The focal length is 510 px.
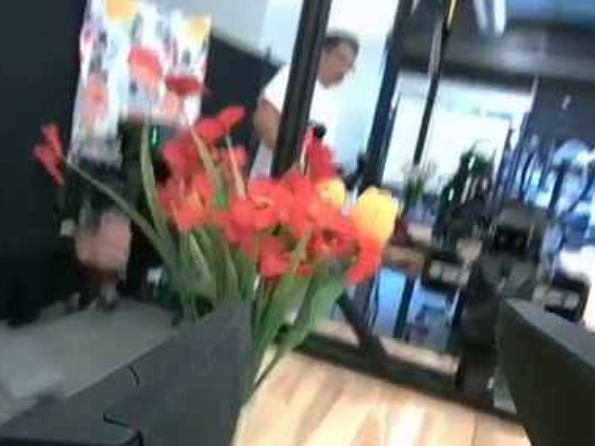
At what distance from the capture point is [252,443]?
60.7 centimetres

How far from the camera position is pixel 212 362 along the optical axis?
0.079m

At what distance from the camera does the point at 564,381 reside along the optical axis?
0.258 feet

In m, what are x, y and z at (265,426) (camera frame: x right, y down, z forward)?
(-0.041, 0.263, 0.651)

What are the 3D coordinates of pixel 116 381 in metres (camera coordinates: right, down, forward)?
(-0.024, 0.021, 0.070)

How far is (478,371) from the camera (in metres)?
0.736

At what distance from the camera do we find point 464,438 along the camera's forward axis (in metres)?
0.701

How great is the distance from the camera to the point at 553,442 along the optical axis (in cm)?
8.2

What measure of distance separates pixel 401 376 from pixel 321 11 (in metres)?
0.588

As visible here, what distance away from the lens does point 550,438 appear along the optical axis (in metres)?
0.083

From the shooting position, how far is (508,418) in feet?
2.483

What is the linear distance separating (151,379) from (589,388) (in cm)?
6.4

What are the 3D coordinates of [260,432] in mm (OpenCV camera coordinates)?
(-45, 264, 633)

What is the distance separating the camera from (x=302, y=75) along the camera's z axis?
0.779 m
